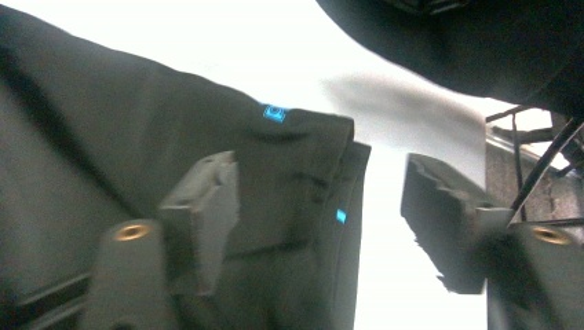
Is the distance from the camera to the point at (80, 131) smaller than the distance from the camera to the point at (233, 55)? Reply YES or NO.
YES
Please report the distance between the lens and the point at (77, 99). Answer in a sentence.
I'd estimate 7.1 in.
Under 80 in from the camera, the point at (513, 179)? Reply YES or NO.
YES
